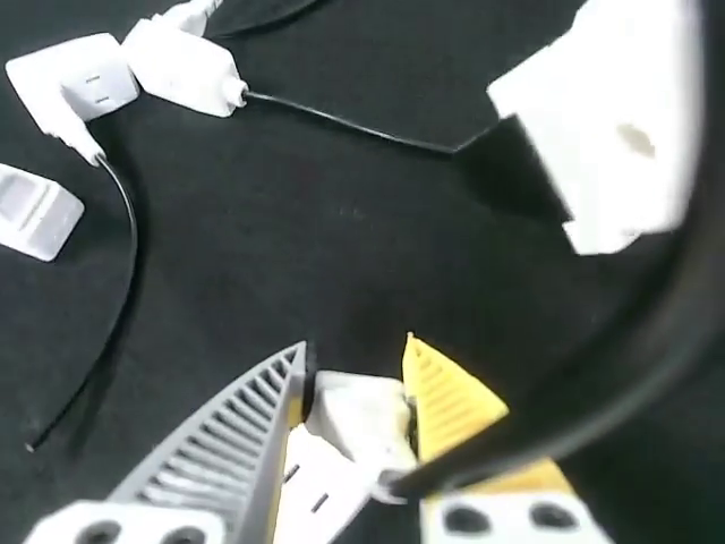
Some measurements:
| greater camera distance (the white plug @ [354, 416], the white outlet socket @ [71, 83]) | white outlet socket |
